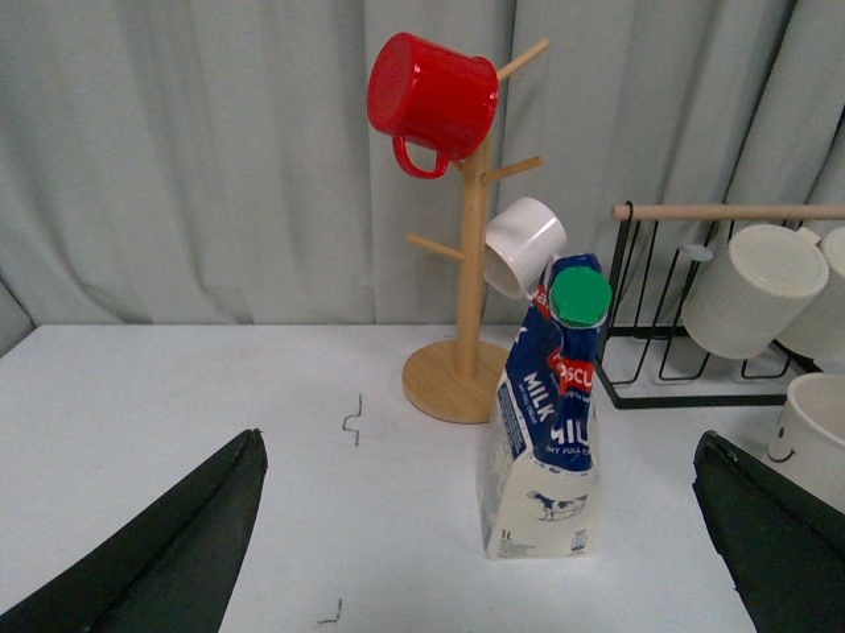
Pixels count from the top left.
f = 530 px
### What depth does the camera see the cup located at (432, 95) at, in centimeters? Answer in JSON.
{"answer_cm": 34.2}

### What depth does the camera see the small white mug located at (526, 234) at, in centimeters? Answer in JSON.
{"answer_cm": 45.8}

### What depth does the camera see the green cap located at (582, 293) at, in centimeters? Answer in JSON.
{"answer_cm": 26.5}

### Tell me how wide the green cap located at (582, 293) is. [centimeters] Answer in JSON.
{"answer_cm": 2.9}

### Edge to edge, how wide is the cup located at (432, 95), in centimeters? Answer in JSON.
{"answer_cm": 8.8}

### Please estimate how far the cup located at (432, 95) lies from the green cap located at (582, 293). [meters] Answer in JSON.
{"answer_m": 0.171}

